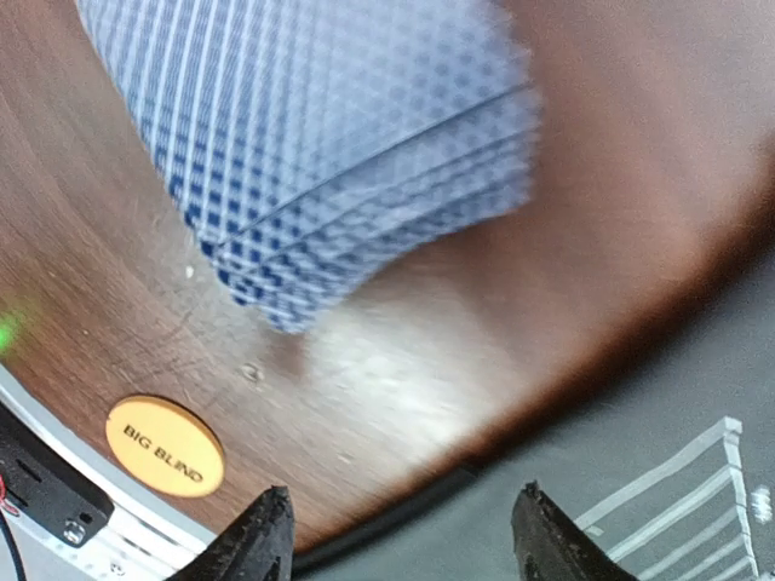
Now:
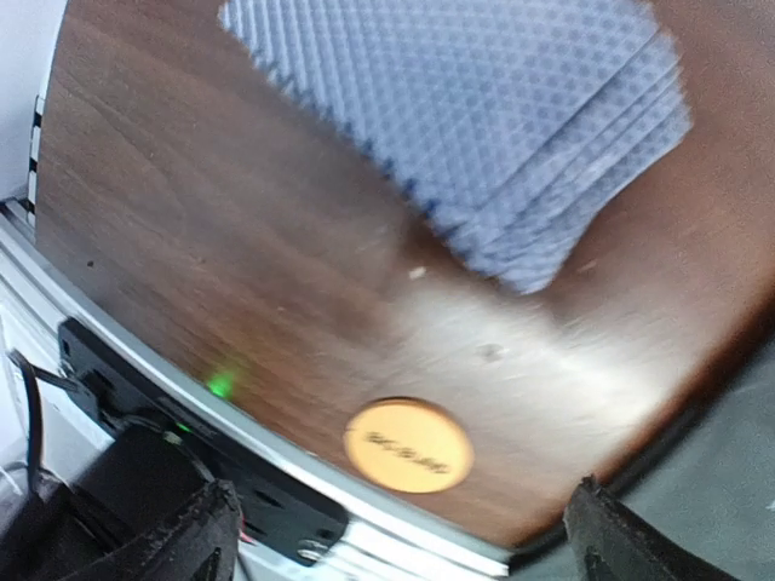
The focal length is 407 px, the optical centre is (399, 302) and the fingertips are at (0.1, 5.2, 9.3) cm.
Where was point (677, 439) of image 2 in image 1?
[445, 495]
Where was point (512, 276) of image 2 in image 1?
[266, 312]
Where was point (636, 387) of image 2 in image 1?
[406, 438]
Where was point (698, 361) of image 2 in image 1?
[477, 426]
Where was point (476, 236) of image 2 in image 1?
[231, 262]
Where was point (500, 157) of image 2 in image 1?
[276, 181]
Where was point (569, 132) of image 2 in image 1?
[372, 170]
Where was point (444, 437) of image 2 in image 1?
[199, 446]
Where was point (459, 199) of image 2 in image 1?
[220, 215]
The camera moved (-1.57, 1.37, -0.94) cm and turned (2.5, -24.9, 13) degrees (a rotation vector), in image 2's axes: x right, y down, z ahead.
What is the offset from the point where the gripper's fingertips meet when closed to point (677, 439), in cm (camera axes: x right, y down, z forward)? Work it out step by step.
In image 1: (445, 495)
Lens distortion: too large to triangulate
Depth by eye ≈ 11.7 cm
Right of the camera ≈ 10.0 cm
Down from the camera ≈ 4.9 cm
Offset = (right, down, depth) − fingertips = (10.0, 4.9, 11.7) − (0.1, 5.2, 9.3) = (9.9, -0.3, 2.4) cm
Between the fingers? no
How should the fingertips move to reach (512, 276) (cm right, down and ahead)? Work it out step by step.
In image 1: (266, 312)
Lens distortion: small
Without the rotation = (266, 312) rotated by (-2.5, 24.9, -13) degrees = (453, 338)
Parallax in y = 338 − 276 = 62 px
Pixels from centre = 338 − 302 = 36 px
Depth = (focal length × move down − pixels from centre × move ahead) ÷ parallax = (407 × 1.37 − 36 × (-0.94)) ÷ 62 = (557.59 − (-33.84)) ÷ 62 = 591.43 ÷ 62 = 9.5 cm
Right of the camera = (x − centre x) × depth ÷ focal length = (512 − 399) × 9.5 ÷ 407 = 2.6 cm
Down from the camera = (y − centre y) × depth ÷ focal length = (276 − 302) × 9.5 ÷ 407 = -0.6 cm
Offset = (right, down, depth) − fingertips = (2.6, -0.6, 9.5) − (0.1, 5.2, 9.3) = (2.5, -5.8, 0.2) cm
Between the fingers? no
